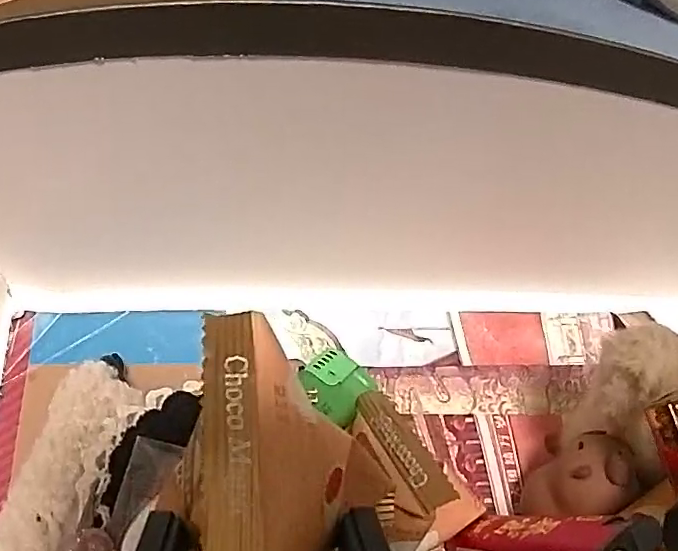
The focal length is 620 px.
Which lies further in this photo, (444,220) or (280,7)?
(444,220)

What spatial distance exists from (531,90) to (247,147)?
3.21 inches

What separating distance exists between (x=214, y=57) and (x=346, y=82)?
3.4 centimetres

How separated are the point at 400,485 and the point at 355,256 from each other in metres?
0.09

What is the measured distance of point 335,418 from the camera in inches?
7.15

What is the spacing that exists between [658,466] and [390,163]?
11.6 centimetres

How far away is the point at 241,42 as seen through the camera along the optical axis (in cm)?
14.5

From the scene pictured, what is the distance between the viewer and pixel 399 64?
15.4cm

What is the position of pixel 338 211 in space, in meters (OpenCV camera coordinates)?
(0.000, -0.020, 0.194)

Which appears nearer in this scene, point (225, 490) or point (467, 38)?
point (225, 490)

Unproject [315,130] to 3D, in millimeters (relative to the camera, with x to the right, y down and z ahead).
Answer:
(-6, -41, 169)

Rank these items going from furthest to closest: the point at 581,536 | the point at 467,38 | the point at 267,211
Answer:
1. the point at 267,211
2. the point at 467,38
3. the point at 581,536

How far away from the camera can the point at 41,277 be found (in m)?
0.21

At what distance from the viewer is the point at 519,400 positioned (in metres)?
0.21

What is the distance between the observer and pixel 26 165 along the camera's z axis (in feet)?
0.54

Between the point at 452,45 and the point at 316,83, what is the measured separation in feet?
0.12

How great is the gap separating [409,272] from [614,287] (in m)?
0.09

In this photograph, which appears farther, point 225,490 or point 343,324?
point 343,324

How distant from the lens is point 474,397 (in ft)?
0.69

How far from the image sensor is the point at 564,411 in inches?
8.34

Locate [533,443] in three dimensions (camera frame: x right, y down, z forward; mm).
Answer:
(69, 57, 203)

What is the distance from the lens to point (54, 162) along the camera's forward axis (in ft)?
0.54

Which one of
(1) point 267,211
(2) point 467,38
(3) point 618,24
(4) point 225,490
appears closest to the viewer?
(4) point 225,490
